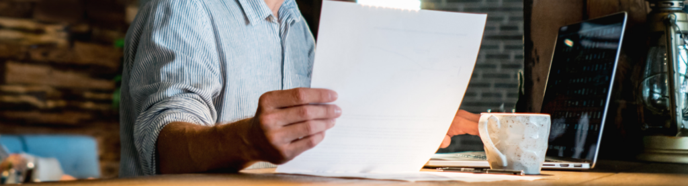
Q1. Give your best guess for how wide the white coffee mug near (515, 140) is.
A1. roughly 10.5 cm

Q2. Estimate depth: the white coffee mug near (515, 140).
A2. roughly 80.4 cm

